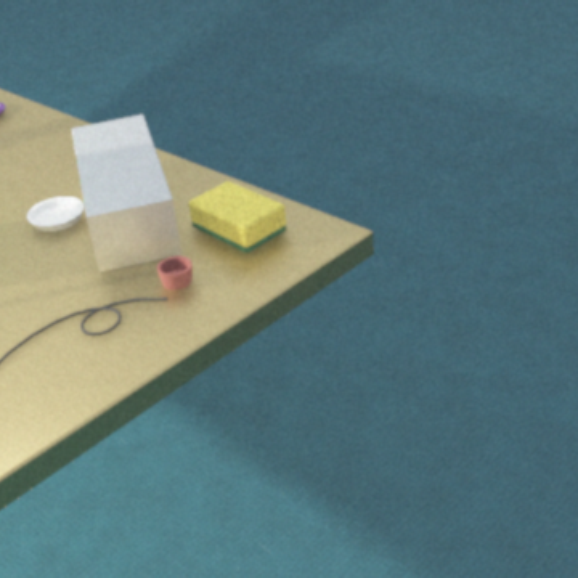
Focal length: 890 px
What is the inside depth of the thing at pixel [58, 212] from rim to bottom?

7 mm

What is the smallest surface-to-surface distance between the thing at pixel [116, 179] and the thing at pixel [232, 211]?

19 mm

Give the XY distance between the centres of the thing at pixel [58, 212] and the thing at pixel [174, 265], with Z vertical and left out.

205 mm

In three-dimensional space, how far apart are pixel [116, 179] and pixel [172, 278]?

138 mm

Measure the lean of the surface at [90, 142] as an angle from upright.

90°

